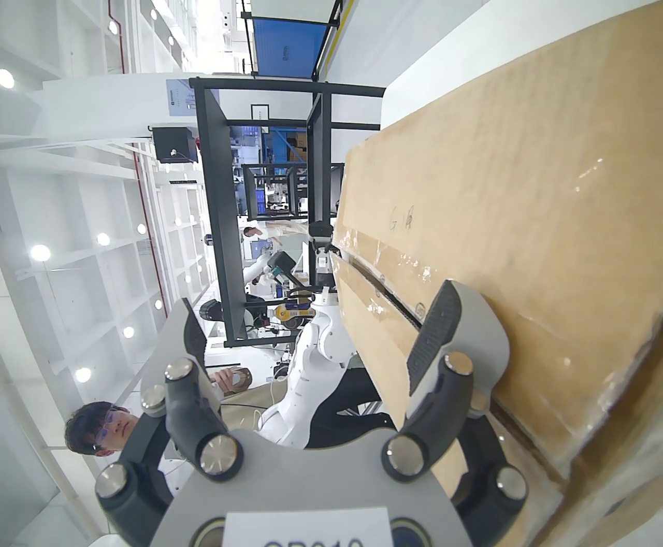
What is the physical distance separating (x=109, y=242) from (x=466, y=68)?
5037mm

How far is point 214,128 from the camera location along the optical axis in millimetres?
707

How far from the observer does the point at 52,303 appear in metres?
2.90

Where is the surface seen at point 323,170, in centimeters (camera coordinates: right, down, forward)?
(0.5, -29.8, 73.4)

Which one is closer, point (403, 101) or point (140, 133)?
point (403, 101)

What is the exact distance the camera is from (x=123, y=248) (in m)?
4.23

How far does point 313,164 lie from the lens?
0.98 meters

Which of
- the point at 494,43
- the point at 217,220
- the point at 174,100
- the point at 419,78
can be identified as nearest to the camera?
the point at 494,43

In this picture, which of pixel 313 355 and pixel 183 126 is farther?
pixel 183 126

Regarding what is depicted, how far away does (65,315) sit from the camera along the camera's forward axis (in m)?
3.09

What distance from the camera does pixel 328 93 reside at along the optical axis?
68.9 centimetres

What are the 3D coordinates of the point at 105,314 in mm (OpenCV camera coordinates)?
(-3326, 646, 3791)

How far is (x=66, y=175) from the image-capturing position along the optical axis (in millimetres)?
3093

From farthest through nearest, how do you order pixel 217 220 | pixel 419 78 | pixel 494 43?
pixel 217 220
pixel 419 78
pixel 494 43

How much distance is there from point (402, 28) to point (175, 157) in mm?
2884

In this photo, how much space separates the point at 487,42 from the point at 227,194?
29.85 inches

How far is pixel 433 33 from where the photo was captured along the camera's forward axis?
1.25 meters

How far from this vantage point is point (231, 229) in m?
0.86

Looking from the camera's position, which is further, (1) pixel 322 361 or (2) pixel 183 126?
(2) pixel 183 126

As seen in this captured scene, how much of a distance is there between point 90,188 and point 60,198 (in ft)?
1.77

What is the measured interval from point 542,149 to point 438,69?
0.41m

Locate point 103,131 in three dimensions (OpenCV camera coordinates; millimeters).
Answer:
(-2534, -1651, 2757)

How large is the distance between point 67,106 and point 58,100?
0.396 feet
